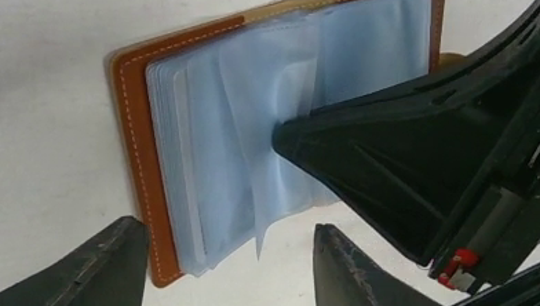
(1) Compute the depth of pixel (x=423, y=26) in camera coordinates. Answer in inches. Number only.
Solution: 11.6
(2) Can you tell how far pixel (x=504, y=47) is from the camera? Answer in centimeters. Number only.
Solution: 20.8
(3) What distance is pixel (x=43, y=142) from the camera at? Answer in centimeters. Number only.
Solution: 20.0
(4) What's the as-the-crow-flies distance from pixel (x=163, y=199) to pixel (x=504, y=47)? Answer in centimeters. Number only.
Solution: 13.9
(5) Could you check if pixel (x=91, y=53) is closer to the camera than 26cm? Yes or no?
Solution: Yes.
